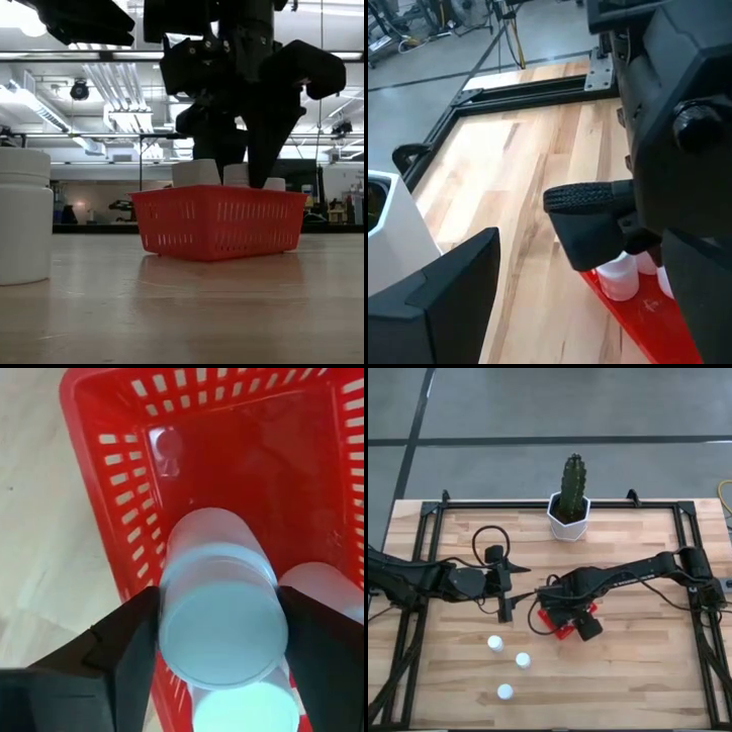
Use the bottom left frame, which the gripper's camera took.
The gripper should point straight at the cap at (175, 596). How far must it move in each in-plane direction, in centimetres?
Approximately 1.5 cm to the left and 1.1 cm up.

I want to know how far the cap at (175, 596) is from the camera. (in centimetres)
The cap at (175, 596) sits about 9.3 cm away.

